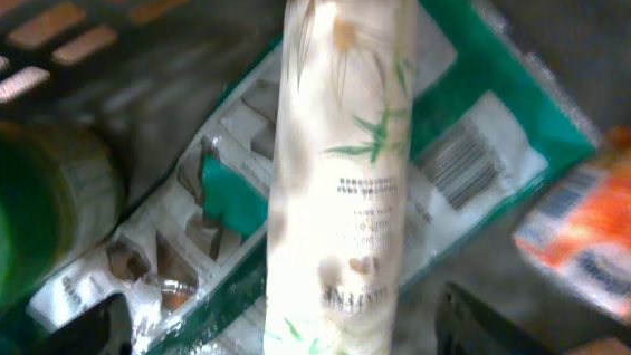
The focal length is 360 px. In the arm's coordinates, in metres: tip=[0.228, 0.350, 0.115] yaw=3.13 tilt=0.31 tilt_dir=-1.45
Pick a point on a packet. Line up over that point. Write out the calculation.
Packet: pixel (572, 236)
Where the gripper would land: (280, 228)
Gap right in the picture ≈ 0.131 m
Gap up in the picture ≈ 0.002 m
Picture right, in the arm's axes = (cos(yaw), sin(yaw)) = (cos(3.13), sin(3.13)) = (-1.000, 0.012)
Picture up, in the arm's axes = (-sin(yaw), cos(yaw)) = (-0.012, -1.000)
Move = gap right × picture right + gap up × picture up = 0.131 × (-1.000, 0.012) + 0.002 × (-0.012, -1.000) = (-0.131, 0.000) m
New position = tip + move = (0.228, 0.350) + (-0.131, 0.000) = (0.097, 0.350) m
Distance to move = √((-0.131)² + 0.000²) = 0.131 m
Lined up before moving (within 0.02 m)? 0.131 ≥ 0.02, so no
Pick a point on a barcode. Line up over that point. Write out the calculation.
Barcode: pixel (460, 164)
Where the gripper would land: (280, 228)
Gap right in the picture ≈ 0.087 m
Gap up in the picture ≈ 0.032 m
Picture right, in the arm's axes = (cos(yaw), sin(yaw)) = (cos(3.13), sin(3.13)) = (-1.000, 0.012)
Picture up, in the arm's axes = (-sin(yaw), cos(yaw)) = (-0.012, -1.000)
Move = gap right × picture right + gap up × picture up = 0.087 × (-1.000, 0.012) + 0.032 × (-0.012, -1.000) = (-0.087, -0.031) m
New position = tip + move = (0.228, 0.350) + (-0.087, -0.031) = (0.141, 0.319) m
Distance to move = √((-0.087)² + (-0.031)²) = 0.092 m
Lined up before moving (within 0.02 m)? 0.092 ≥ 0.02, so no
